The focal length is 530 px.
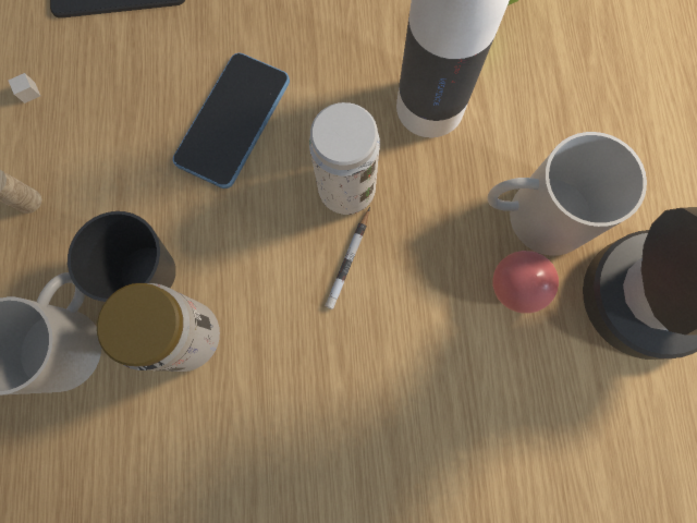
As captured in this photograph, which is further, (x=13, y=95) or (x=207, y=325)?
(x=13, y=95)

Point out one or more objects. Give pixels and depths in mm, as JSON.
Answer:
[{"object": "cube", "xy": [24, 87], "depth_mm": 593}, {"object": "jar", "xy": [345, 157], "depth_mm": 443}, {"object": "cup", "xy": [118, 255], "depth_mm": 551}, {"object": "pen", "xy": [347, 262], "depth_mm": 556}]

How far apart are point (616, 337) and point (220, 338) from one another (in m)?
0.39

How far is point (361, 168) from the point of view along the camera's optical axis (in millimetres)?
460

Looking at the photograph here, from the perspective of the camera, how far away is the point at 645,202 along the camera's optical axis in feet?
1.88

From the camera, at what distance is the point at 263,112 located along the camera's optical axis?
1.950 feet

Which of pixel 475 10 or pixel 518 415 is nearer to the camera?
pixel 475 10

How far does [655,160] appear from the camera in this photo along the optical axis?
0.58 metres

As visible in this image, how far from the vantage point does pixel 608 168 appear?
0.51 metres

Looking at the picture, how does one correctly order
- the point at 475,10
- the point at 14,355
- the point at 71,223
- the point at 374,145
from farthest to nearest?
the point at 71,223 → the point at 14,355 → the point at 374,145 → the point at 475,10

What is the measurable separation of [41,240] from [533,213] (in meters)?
0.51

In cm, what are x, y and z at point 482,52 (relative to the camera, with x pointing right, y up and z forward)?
(11.4, 17.7, 45.3)

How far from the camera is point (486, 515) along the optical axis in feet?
1.67

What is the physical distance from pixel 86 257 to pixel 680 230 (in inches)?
20.07

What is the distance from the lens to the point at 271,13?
2.068 feet

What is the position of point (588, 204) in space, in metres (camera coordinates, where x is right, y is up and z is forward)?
(0.256, 0.061, 0.568)

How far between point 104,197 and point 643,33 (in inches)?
25.16

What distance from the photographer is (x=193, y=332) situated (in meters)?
0.46
